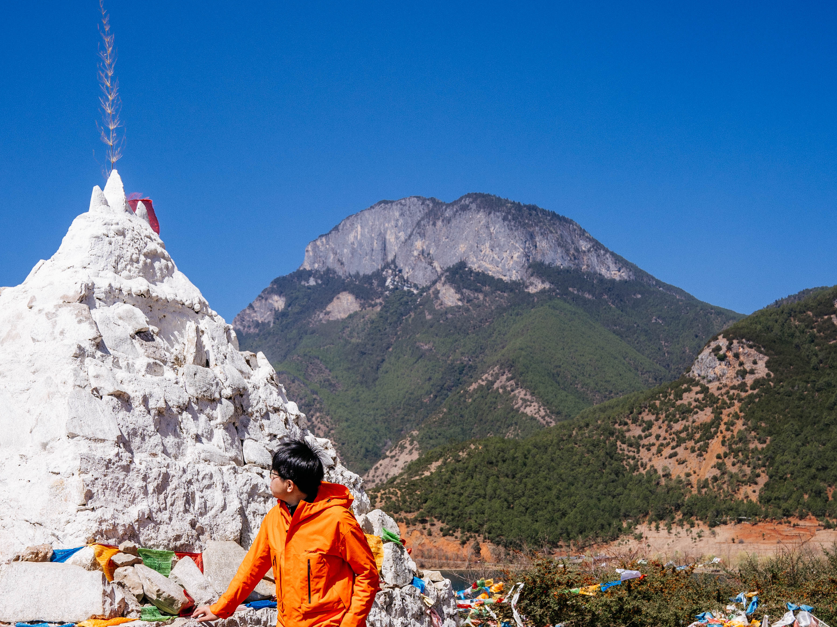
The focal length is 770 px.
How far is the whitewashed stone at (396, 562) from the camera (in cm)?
544.5
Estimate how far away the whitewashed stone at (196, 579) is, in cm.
403.1
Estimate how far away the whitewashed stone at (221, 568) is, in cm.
428.1
